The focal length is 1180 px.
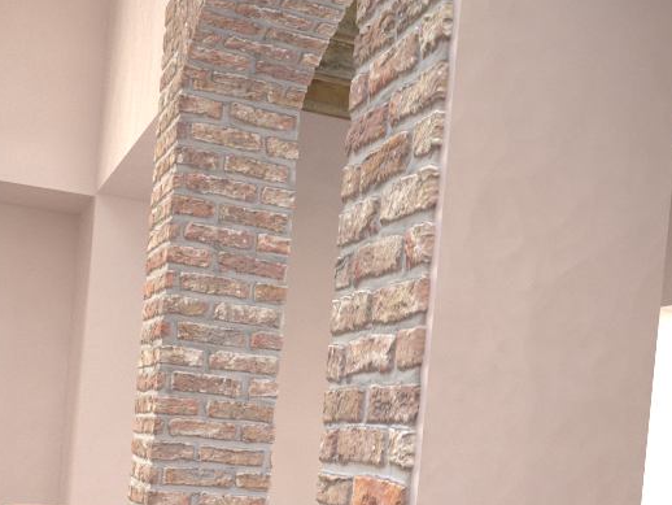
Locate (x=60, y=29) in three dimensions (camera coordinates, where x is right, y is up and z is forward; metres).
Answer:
(-1.31, 1.03, 6.20)

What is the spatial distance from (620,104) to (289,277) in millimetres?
4616

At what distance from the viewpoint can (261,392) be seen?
12.8ft

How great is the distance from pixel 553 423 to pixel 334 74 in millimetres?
3736

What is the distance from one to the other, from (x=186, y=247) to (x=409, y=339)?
2.21 metres

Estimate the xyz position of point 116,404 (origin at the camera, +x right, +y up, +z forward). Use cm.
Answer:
(-109, -76, 597)

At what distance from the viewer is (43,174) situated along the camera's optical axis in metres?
6.08

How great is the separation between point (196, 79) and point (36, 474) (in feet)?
10.9

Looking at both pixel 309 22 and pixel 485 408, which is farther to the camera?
pixel 309 22

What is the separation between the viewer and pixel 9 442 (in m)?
6.51

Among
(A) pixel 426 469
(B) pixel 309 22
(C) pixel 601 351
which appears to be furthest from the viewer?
(B) pixel 309 22

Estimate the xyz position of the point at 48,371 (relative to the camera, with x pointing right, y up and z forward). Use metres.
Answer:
(-1.56, -0.66, 6.63)

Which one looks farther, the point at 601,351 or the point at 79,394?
the point at 79,394

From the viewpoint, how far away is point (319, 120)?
656 centimetres

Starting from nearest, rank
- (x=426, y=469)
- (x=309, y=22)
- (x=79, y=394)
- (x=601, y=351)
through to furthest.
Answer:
(x=426, y=469)
(x=601, y=351)
(x=309, y=22)
(x=79, y=394)

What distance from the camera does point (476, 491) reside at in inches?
67.2

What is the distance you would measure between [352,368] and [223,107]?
2.13 metres

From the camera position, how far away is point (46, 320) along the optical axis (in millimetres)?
6662

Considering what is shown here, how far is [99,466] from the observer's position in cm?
590

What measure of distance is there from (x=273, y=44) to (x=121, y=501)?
291 centimetres

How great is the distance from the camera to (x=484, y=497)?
5.60 feet

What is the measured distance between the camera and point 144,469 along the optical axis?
385 centimetres
